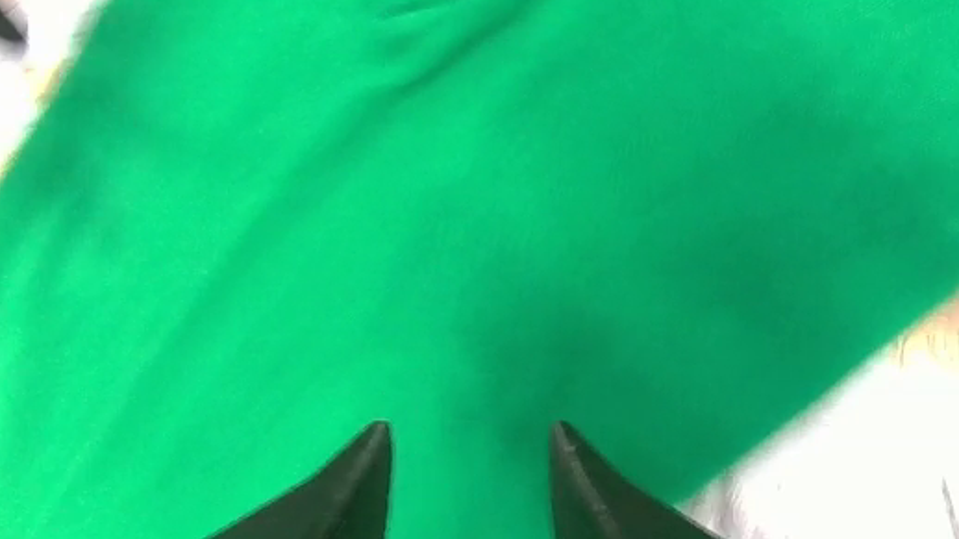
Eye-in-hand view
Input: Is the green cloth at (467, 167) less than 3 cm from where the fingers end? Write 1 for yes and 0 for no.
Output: 0
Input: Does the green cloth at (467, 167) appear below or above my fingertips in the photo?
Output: above
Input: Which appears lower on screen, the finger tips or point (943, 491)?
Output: point (943, 491)
